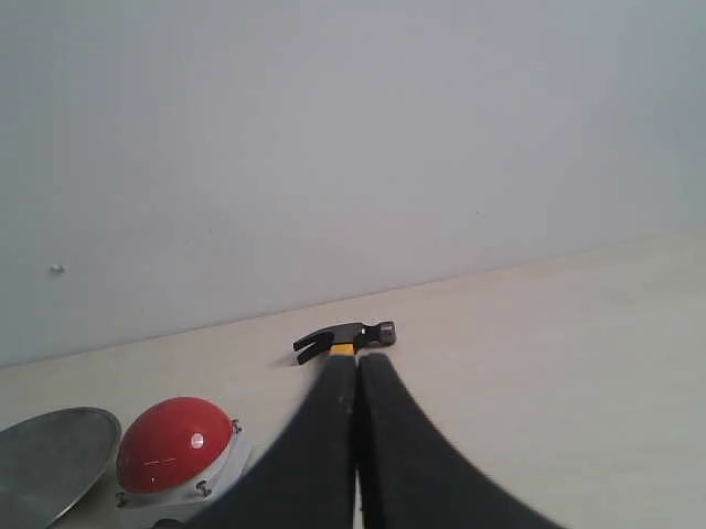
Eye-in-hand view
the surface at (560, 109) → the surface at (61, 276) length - 68 centimeters.
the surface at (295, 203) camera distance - 70 centimeters.
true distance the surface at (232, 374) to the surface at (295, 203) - 23 centimeters.
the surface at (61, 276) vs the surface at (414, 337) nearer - The surface at (414, 337).
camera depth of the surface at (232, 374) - 62 centimeters.
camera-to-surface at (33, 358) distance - 80 centimeters.
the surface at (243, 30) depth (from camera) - 63 centimeters.
